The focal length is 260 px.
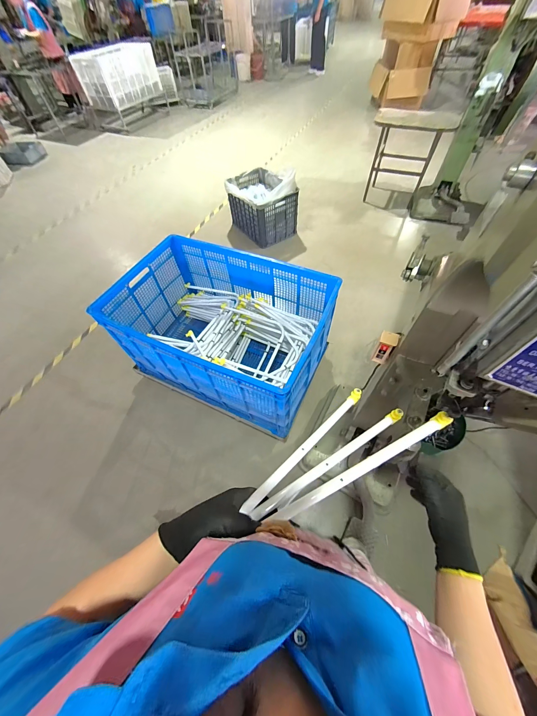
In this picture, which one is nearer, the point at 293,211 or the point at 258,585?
the point at 258,585

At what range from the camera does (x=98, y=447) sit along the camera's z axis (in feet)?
5.134

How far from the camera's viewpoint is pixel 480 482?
151.4cm

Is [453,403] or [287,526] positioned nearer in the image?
[287,526]

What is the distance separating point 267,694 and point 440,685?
12.3cm

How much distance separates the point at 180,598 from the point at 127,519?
4.975 feet

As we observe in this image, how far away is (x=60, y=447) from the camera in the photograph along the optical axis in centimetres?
159.1

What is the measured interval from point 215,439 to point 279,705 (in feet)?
4.836

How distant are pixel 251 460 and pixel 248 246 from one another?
6.505 ft

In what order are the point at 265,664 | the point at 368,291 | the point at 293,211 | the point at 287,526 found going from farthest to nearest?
the point at 293,211 → the point at 368,291 → the point at 287,526 → the point at 265,664

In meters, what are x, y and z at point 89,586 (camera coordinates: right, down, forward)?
(-0.218, 0.278, 0.320)

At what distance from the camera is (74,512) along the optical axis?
1483mm

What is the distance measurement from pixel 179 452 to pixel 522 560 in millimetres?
1734

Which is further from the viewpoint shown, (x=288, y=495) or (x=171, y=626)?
(x=288, y=495)

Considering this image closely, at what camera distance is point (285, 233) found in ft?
8.396

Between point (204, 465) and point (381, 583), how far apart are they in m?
1.387

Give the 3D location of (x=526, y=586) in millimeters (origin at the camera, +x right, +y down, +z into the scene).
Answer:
(1118, 991, 1139)

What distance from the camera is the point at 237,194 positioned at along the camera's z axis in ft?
7.669

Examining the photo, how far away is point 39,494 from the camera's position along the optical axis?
1515mm

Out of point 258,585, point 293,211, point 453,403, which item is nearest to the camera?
point 258,585

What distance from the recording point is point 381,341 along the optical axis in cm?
78.2

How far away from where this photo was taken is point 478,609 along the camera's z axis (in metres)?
0.344

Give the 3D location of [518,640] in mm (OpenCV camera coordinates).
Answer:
(838, 943, 879)
